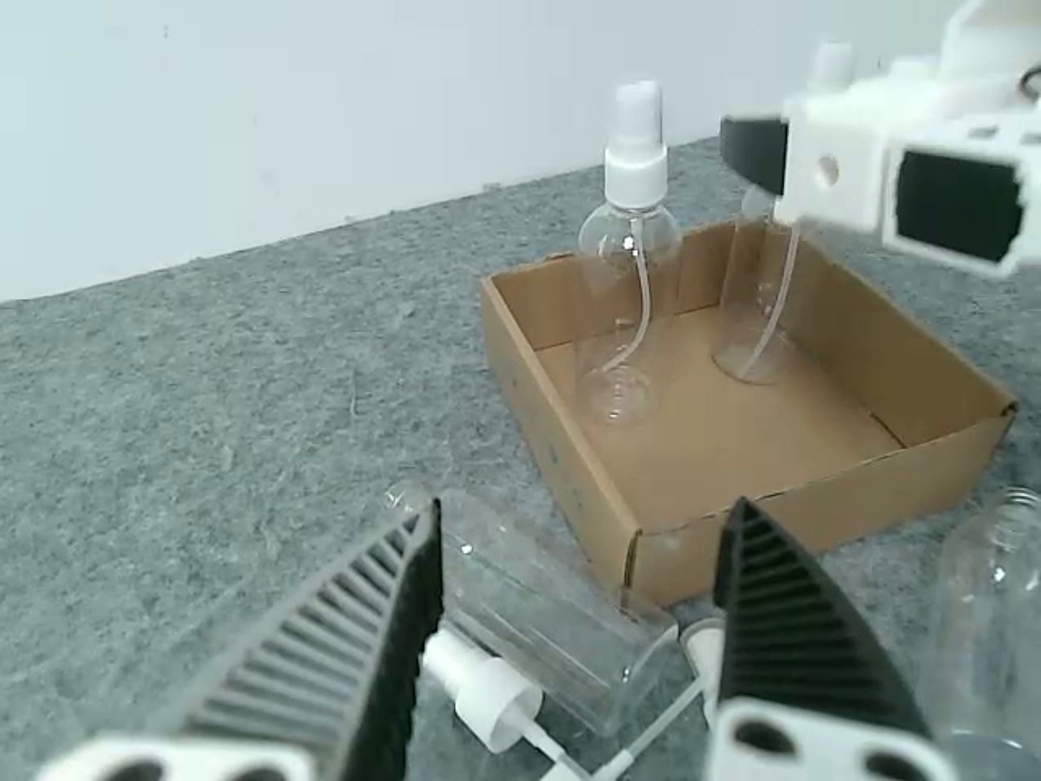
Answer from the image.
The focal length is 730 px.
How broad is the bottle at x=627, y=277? 3.6 centimetres
